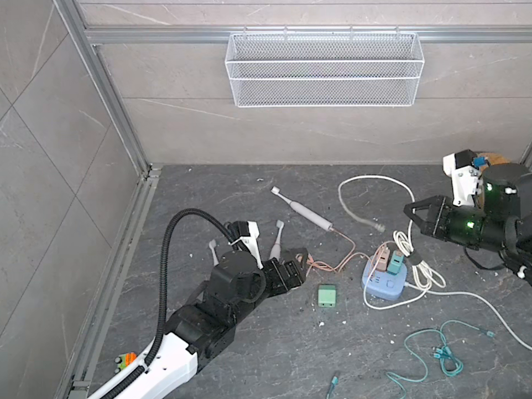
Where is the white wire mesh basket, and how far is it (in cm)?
(350, 75), 90.0 cm
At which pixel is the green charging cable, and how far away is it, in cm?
(473, 325), 91.3 cm
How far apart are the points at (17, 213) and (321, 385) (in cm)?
67.5
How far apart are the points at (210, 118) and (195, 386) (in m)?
0.693
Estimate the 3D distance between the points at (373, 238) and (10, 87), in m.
0.840
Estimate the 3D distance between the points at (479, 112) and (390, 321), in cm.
62.8
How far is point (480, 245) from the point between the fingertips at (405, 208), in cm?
15.8
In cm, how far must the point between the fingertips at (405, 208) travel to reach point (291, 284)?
24.0
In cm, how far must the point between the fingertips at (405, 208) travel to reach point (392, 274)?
29.6
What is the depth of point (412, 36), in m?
0.925
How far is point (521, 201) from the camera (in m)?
0.501
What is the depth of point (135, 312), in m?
0.939
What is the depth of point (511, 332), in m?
0.902
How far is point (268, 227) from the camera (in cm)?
108.4
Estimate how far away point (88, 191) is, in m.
0.988
